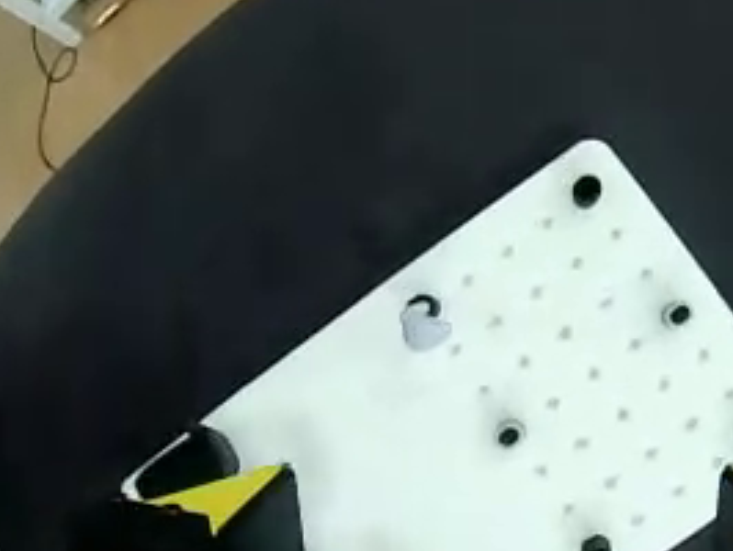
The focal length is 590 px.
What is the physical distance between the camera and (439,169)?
24.9cm

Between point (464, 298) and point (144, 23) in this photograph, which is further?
point (144, 23)

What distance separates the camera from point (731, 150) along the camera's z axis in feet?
0.675

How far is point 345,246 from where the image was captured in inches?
10.25

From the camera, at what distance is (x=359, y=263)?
25.7cm

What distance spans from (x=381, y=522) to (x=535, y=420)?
3.17 inches

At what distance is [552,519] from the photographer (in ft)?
0.692

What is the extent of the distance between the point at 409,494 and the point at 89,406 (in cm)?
19.8

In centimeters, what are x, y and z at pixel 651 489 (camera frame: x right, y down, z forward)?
(10.8, 8.6, 19.8)

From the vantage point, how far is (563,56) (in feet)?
0.772

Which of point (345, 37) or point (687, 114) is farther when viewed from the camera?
point (345, 37)

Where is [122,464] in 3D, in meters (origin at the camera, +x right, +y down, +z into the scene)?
(-0.143, 0.102, 0.297)

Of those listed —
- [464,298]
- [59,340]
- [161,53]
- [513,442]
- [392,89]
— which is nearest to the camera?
[513,442]

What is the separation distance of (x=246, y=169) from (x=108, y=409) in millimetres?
154

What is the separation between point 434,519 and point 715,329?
139 millimetres

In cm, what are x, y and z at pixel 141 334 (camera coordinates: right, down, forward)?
(-12.3, 3.1, 29.8)

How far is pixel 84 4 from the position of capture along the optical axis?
142.4 centimetres

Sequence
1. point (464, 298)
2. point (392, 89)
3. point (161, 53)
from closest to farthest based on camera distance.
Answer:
point (464, 298) < point (392, 89) < point (161, 53)

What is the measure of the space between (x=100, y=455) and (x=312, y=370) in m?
0.157

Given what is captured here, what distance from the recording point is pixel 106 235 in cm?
31.5

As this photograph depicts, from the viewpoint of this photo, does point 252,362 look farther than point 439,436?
Yes

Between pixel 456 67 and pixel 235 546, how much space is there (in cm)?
22.5

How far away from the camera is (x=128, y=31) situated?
1394 mm
